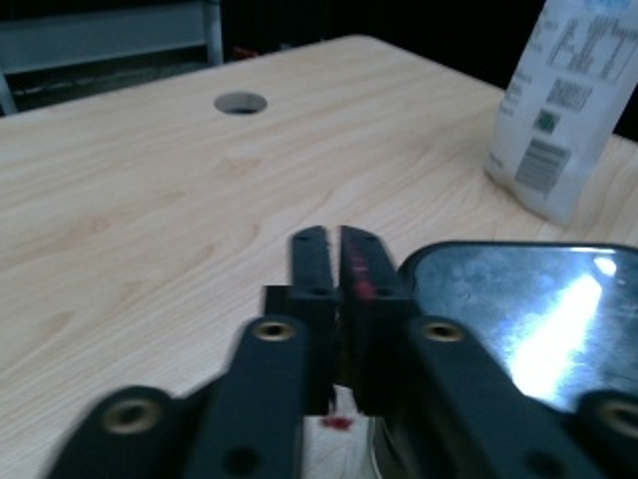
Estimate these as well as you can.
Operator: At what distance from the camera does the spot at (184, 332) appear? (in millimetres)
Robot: About 211 mm.
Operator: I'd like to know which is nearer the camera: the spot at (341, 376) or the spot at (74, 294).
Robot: The spot at (341, 376).
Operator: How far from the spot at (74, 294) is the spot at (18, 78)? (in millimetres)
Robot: About 1488 mm.
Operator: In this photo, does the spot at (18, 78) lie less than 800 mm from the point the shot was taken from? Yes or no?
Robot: No.
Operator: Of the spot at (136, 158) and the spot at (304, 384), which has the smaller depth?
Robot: The spot at (304, 384).
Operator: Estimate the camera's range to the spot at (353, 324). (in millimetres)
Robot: About 82 mm.
